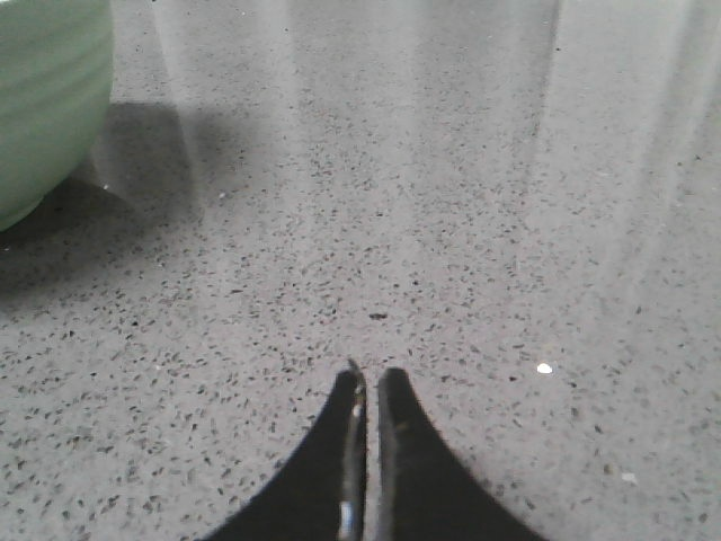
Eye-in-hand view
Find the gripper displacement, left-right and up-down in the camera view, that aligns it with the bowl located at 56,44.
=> 10.4 cm to the left; 7.3 cm up
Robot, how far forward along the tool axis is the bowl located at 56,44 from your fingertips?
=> ~10.6 cm
